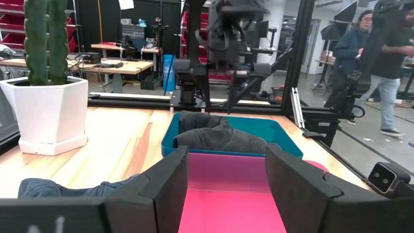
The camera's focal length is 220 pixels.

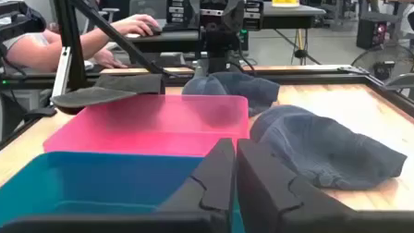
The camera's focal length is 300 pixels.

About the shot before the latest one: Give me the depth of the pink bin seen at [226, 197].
0.371m.

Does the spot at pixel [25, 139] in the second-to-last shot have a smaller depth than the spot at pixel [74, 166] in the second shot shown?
Nope.

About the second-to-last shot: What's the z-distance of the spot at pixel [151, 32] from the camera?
3.805m.

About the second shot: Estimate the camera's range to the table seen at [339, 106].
0.616m.

